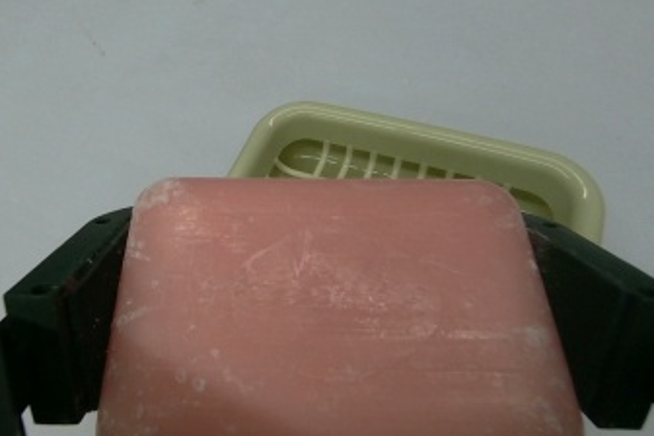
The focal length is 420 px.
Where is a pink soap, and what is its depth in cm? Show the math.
Position in the image: (333, 322)
Edge pixels: (115, 314), (549, 314)
Size in pixels = 549 - 115 = 434 px
True size ≈ 6.9 cm
Distance = focal length × true size / size in pixels = 420 × 6.9 / 434 = 6.7 cm
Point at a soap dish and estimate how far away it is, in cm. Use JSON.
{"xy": [314, 141], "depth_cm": 17.8}
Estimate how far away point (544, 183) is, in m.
0.142
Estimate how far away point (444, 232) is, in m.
0.073
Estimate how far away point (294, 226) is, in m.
0.073
